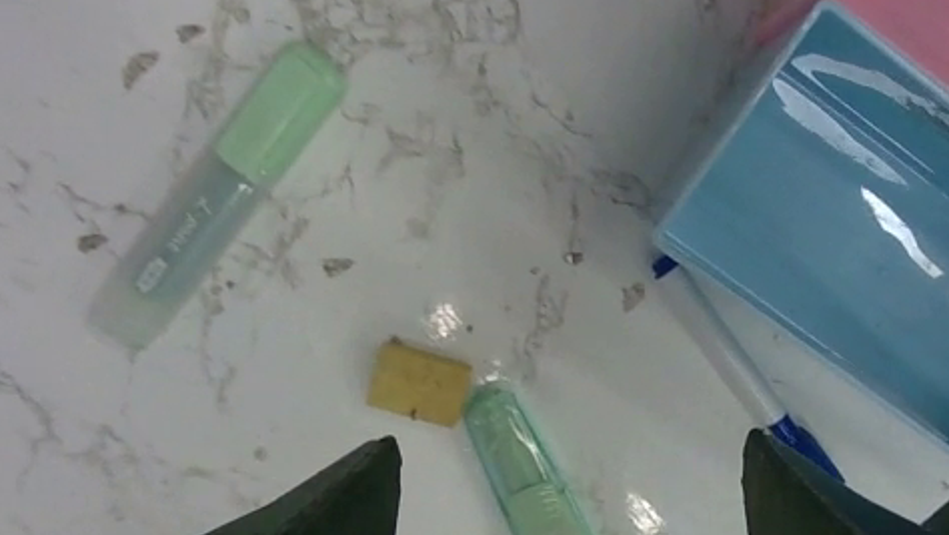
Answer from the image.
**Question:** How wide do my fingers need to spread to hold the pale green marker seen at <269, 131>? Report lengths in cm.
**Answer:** Approximately 2.8cm

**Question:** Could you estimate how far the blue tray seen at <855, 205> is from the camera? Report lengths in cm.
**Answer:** Approximately 27.4cm

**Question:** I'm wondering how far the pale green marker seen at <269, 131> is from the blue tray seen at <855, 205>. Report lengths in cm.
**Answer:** Approximately 19.9cm

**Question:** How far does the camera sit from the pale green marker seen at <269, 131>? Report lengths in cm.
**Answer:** Approximately 25.0cm

